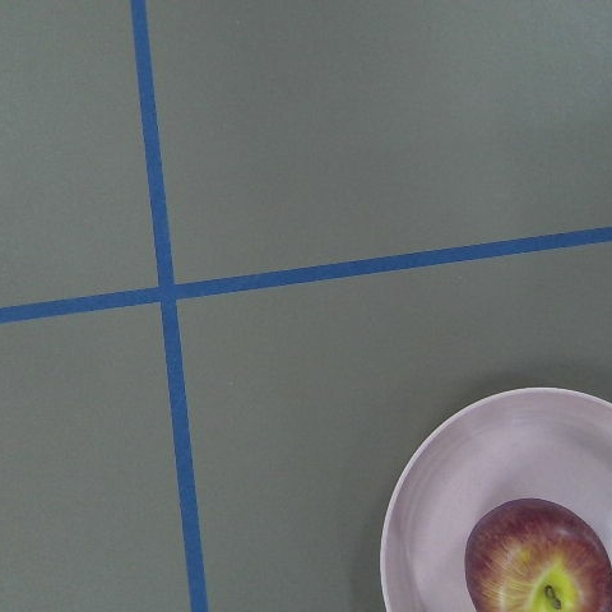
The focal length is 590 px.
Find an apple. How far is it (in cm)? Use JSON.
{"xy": [536, 557], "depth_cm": 30.4}
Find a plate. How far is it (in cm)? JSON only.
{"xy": [564, 446], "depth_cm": 38.3}
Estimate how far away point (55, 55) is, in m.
0.408
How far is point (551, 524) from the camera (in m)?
0.312
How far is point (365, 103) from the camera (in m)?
0.415
